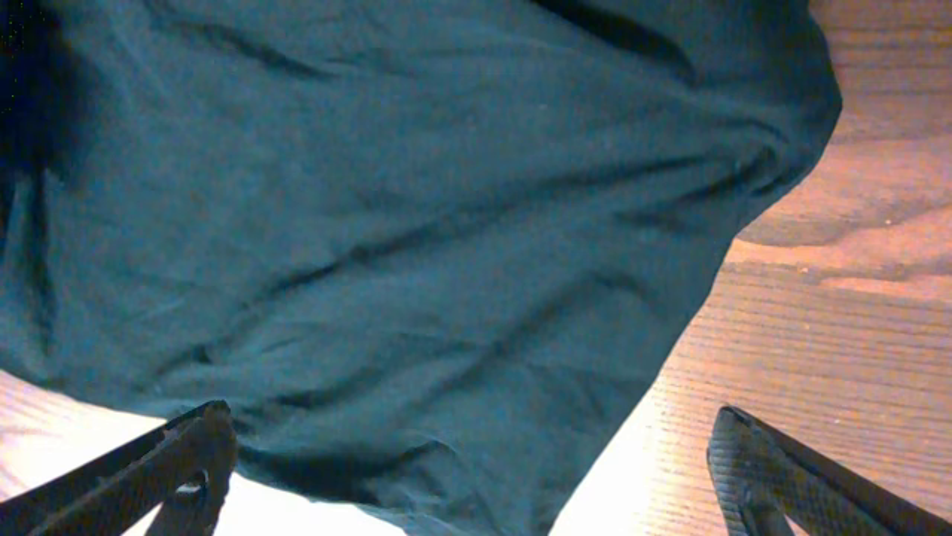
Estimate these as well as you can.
Measured at the fingertips, my distance to the black garment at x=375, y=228 is 15.0 cm.
